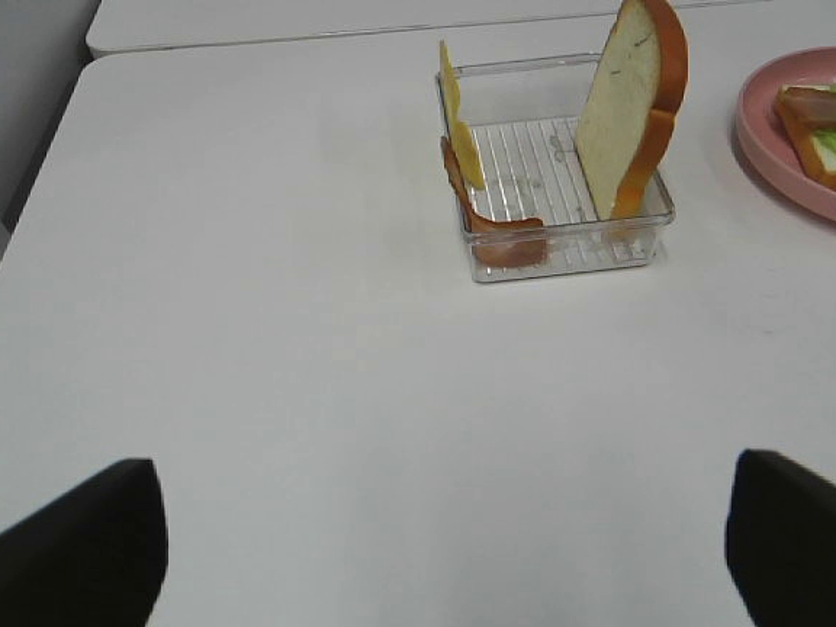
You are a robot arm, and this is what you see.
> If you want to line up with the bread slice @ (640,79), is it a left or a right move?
To bring the tool in line with the bread slice @ (640,79), nudge it right.
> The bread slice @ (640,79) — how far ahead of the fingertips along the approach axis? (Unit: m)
The forward distance from the fingertips along the gripper's axis to the bread slice @ (640,79) is 0.361 meters.
